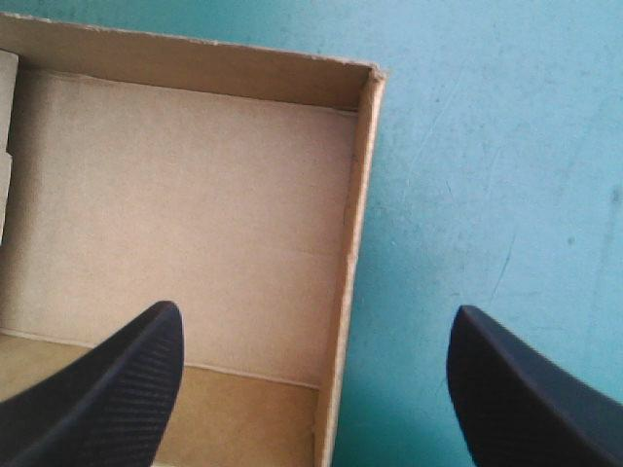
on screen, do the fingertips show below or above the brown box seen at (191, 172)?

below

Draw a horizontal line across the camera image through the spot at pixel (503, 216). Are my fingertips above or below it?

below

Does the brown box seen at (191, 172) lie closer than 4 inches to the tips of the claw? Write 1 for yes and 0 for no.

0

